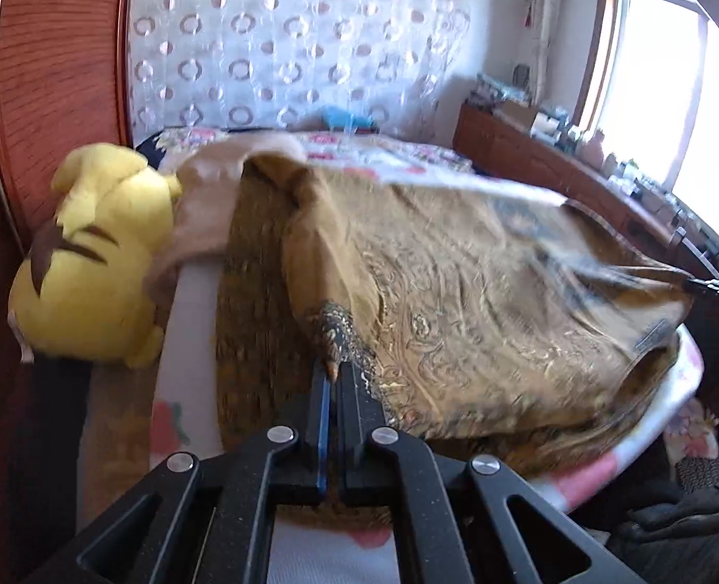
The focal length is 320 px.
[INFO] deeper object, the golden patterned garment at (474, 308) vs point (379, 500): The golden patterned garment at (474, 308)
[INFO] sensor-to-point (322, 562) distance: 11 centimetres
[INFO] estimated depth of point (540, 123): 154 centimetres
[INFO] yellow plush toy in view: Yes
